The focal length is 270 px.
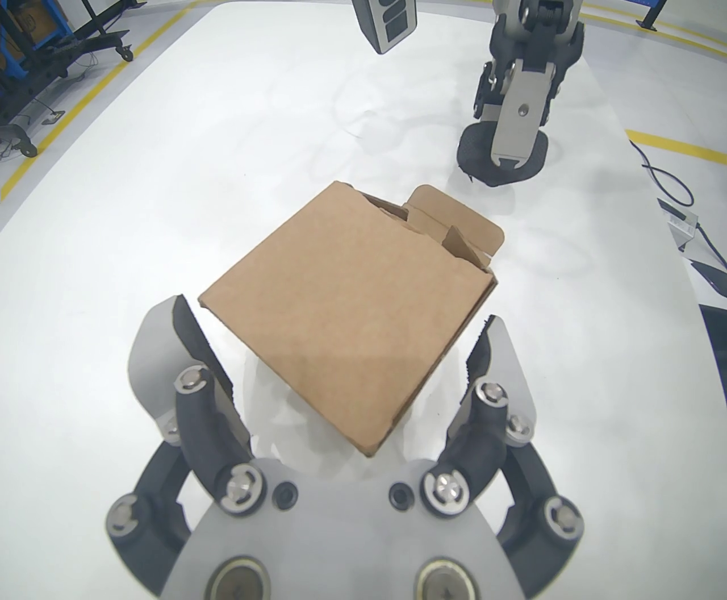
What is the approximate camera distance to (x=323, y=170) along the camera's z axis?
0.242 metres

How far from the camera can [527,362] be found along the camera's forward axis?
169 millimetres

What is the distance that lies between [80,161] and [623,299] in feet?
1.633

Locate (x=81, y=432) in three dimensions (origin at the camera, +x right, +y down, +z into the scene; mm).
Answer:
(-158, 76, 149)

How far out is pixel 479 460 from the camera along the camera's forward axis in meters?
0.065

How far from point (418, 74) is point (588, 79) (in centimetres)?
24.3

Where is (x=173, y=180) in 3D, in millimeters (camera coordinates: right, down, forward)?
(-157, -112, 238)

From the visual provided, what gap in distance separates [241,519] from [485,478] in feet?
0.181

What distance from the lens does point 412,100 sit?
0.291 m

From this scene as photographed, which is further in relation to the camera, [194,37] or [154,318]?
[194,37]

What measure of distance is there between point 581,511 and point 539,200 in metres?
0.229

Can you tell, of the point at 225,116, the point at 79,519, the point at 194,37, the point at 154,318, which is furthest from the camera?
the point at 194,37

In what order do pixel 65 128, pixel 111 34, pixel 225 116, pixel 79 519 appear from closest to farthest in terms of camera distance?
pixel 79 519, pixel 225 116, pixel 65 128, pixel 111 34

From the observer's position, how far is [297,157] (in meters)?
0.249

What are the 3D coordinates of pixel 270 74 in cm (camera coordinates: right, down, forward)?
(-9.2, -27.7, 31.3)

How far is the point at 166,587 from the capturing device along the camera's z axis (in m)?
0.043

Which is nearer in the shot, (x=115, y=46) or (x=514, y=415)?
(x=514, y=415)

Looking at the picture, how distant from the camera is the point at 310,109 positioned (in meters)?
0.282

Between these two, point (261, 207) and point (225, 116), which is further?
point (225, 116)

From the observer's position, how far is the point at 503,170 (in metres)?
0.170

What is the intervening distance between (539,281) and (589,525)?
15.0 cm

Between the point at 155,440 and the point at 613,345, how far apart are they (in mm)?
295

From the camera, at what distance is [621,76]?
4.720ft
